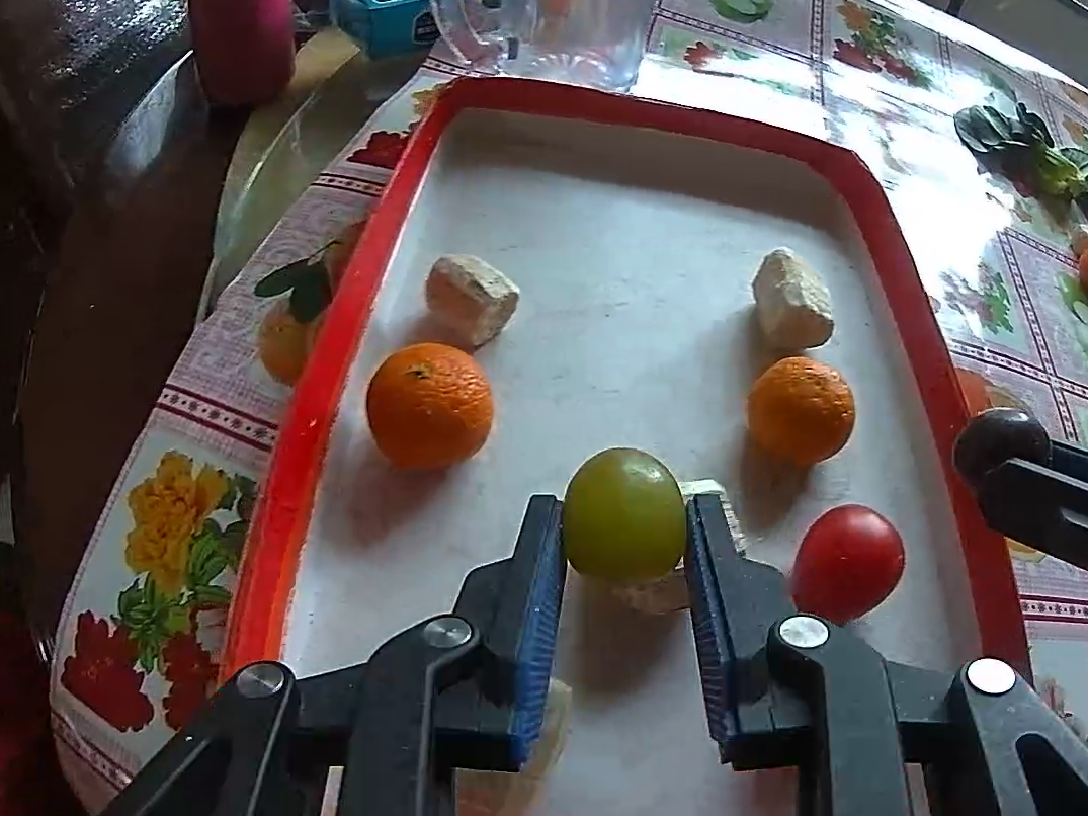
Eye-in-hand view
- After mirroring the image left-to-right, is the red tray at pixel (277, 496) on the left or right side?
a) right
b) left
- a) right
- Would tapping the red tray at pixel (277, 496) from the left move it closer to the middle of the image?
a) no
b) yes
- b) yes
